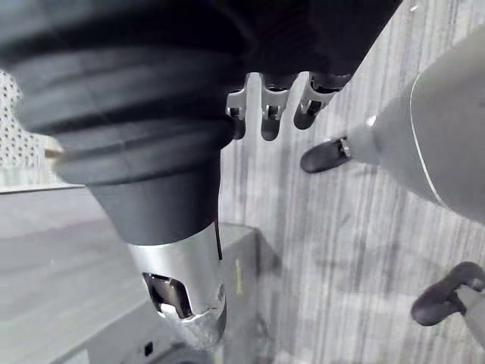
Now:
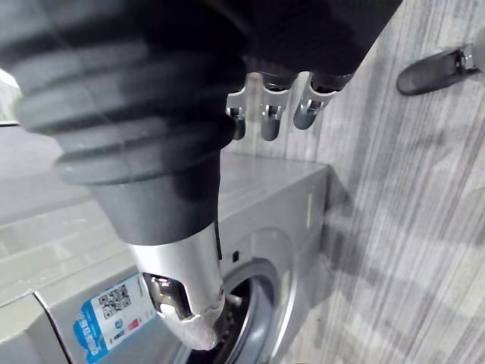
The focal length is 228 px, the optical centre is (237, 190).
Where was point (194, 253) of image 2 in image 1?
on the gripper
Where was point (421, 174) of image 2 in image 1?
[330, 236]
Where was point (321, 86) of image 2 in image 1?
on the gripper
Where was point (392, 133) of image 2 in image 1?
[303, 202]
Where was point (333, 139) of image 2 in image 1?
[258, 206]
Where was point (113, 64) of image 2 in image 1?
on the gripper
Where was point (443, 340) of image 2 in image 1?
out of view
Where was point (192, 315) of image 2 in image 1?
on the gripper
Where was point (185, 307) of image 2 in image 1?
on the gripper
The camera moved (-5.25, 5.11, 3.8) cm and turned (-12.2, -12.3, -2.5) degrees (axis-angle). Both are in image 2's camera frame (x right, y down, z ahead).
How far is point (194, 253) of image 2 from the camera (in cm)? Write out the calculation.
In image 1: it moves with the camera, so can't triangulate
Estimated depth: about 6.3 cm
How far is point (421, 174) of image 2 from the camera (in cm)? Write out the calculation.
In image 1: (330, 236)
Lens distortion: small
Corrected for the turn = (330, 236) rotated by (12.2, 12.3, 2.5) degrees = (389, 195)
Disparity in x = 389 - 421 = -32 px
Pixels from centre = 389 - 237 = 152 px
Depth = (focal length * move right - pixels from centre * move ahead) / disparity = (228 * (-5.25) - 152 * 3.8) / (-32) = (-1197 - 577.6) / (-32) = -1774.6 / (-32) = 55.5 cm
